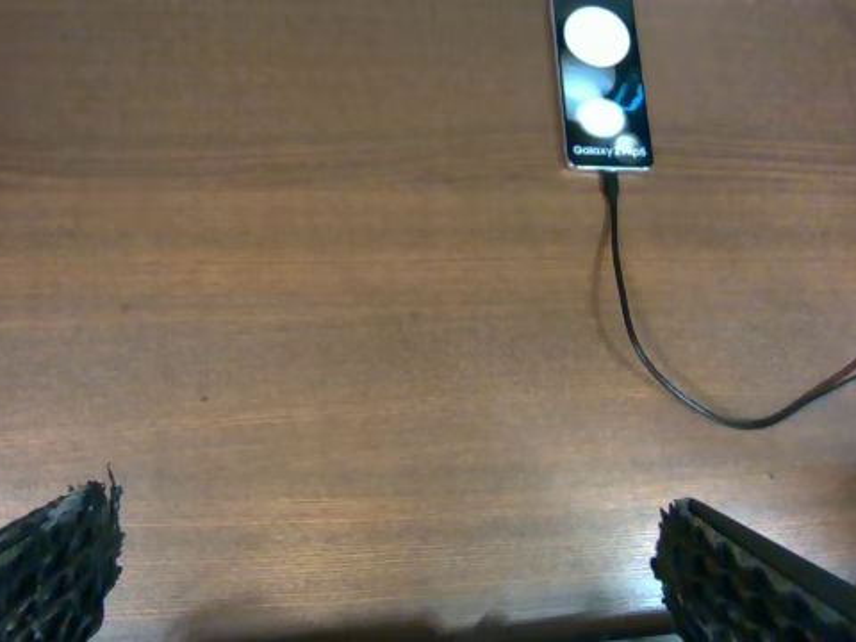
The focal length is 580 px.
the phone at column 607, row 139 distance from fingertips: 43.2cm
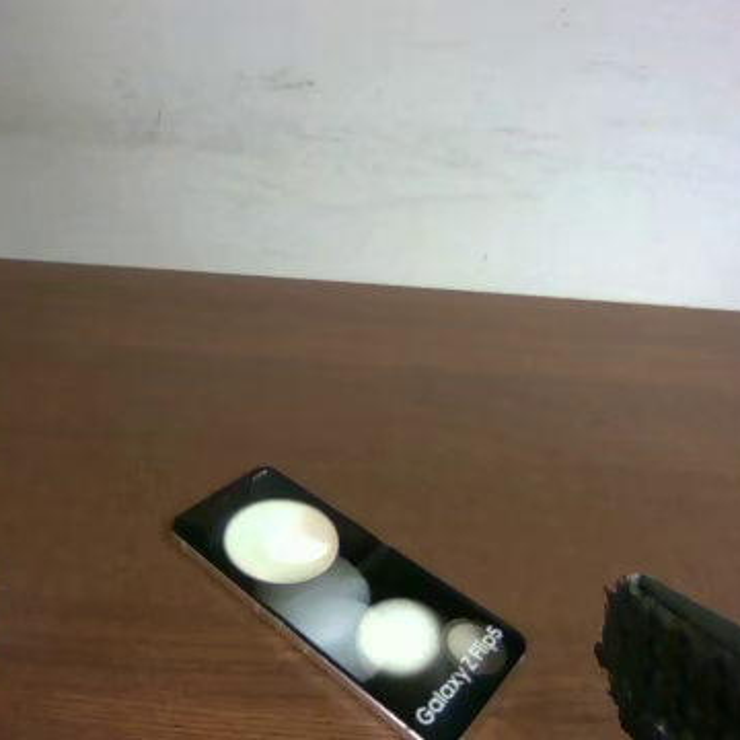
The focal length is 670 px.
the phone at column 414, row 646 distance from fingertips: 21.1cm
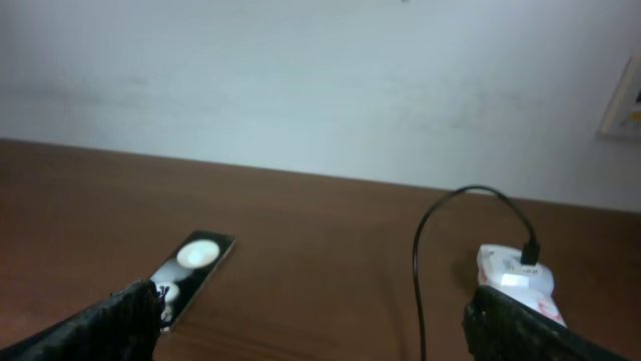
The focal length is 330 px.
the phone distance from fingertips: 36.8cm
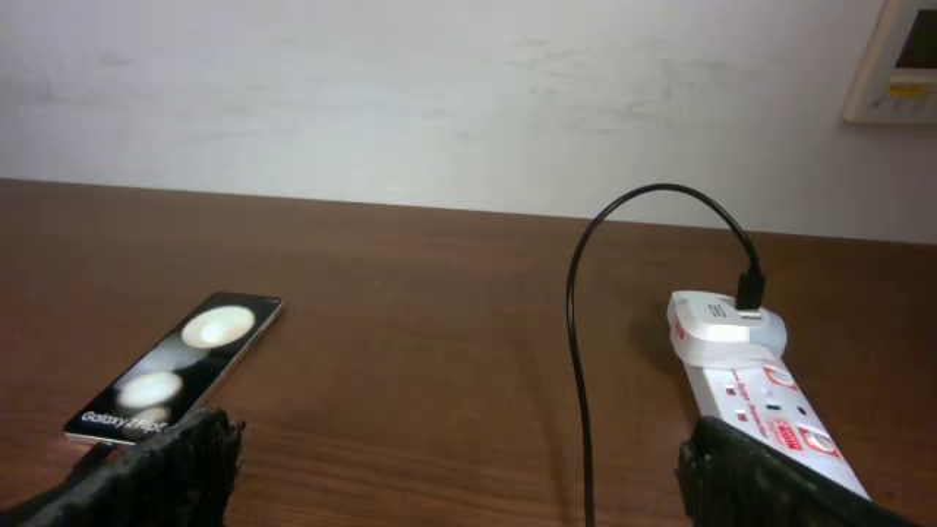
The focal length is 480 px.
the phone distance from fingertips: 32.4cm
